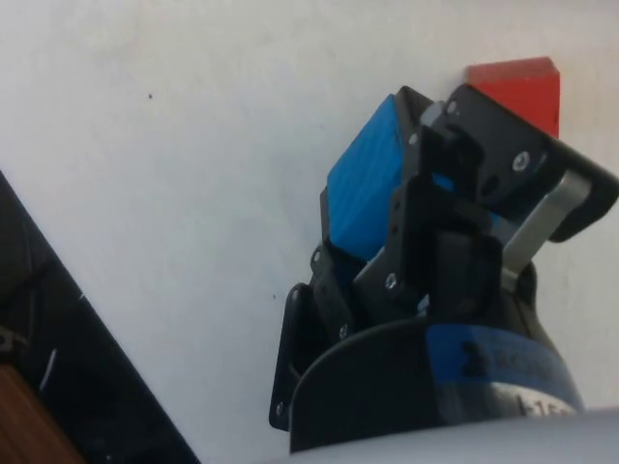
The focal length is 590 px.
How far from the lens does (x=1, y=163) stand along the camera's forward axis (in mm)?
502

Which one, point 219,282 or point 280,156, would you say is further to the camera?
point 219,282

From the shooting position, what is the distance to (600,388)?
1.503 feet

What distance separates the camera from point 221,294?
0.507 m

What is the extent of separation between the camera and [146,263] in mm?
512

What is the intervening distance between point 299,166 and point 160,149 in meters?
0.112

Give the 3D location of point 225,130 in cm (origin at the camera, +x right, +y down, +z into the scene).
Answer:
(-6.3, -8.3, 43.5)

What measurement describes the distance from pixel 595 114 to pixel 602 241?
89 mm

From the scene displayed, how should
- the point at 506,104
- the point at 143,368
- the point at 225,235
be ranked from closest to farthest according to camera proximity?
the point at 506,104
the point at 225,235
the point at 143,368

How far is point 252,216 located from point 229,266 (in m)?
0.054

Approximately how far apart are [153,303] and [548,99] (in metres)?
0.365

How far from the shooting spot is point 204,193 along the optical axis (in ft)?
1.525

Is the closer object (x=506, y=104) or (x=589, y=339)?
(x=506, y=104)

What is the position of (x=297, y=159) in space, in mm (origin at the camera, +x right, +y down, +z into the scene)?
(-10, -61, 432)

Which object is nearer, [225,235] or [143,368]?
[225,235]

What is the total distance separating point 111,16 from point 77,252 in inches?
8.30

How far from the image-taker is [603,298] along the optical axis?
16.70 inches

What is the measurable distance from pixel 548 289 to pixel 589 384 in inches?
3.57

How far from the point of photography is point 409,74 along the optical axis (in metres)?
0.386

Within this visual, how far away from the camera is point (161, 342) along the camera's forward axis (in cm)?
55.0

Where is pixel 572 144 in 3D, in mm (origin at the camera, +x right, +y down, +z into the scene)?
(168, -63, 382)

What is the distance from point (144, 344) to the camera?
55.6 cm

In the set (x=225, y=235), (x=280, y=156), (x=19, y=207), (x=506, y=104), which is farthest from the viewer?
(x=19, y=207)
